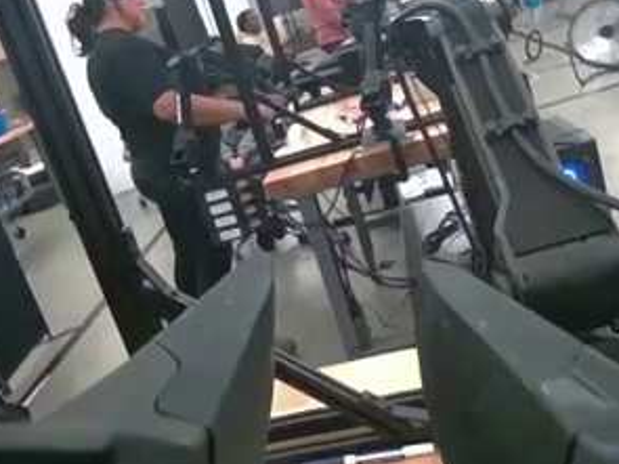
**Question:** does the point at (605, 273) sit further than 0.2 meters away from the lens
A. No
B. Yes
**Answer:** B. Yes

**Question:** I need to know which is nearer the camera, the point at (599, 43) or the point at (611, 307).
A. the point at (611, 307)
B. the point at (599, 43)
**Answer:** A. the point at (611, 307)

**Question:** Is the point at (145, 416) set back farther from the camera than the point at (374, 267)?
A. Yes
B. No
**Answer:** B. No

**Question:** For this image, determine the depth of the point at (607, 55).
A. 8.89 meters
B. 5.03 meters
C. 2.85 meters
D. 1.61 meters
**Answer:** B. 5.03 meters

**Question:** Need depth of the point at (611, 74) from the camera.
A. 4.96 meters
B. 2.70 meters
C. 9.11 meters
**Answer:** A. 4.96 meters

